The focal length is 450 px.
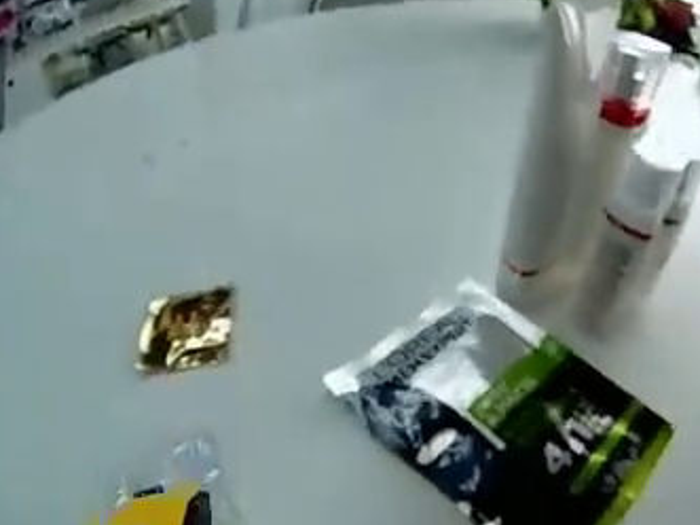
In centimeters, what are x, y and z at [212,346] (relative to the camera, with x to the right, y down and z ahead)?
(-8.5, 4.8, 25.9)

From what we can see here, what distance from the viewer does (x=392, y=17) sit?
3.147ft

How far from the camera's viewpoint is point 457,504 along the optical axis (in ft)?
0.576

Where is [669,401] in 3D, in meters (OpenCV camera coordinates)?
(0.179, 0.078, 0.199)

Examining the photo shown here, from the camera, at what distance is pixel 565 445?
187 millimetres

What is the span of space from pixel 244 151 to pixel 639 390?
0.406 m

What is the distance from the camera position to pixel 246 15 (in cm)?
99.9

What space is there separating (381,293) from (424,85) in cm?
38.8

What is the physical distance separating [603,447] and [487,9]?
126.2 centimetres

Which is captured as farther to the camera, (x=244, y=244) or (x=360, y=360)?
(x=244, y=244)

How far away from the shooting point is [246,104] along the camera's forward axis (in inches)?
21.44

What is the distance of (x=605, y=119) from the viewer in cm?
20.2

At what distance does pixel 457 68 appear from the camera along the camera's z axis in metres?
0.630

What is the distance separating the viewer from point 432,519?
0.173 m

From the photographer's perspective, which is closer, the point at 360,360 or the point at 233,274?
the point at 360,360

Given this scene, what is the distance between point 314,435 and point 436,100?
43.7 centimetres

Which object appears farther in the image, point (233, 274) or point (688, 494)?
point (233, 274)
